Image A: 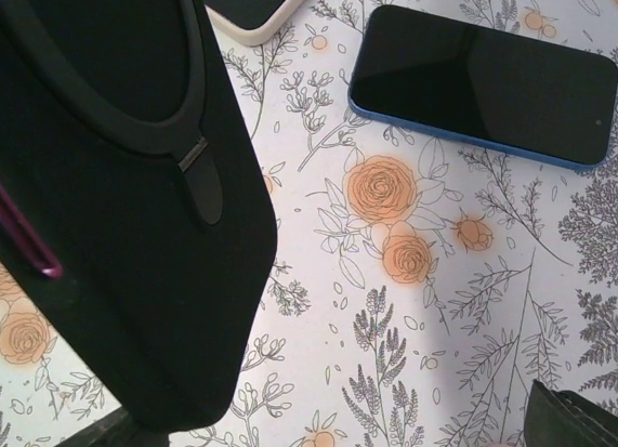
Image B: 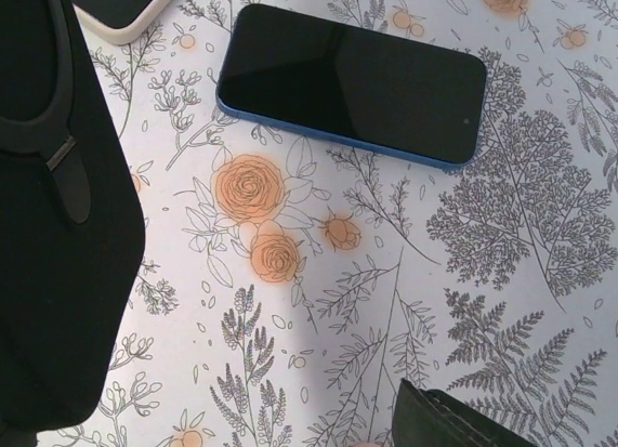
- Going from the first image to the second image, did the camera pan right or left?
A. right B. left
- A
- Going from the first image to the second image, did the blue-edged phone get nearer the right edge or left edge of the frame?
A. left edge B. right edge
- A
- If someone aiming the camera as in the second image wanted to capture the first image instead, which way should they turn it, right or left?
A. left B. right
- A
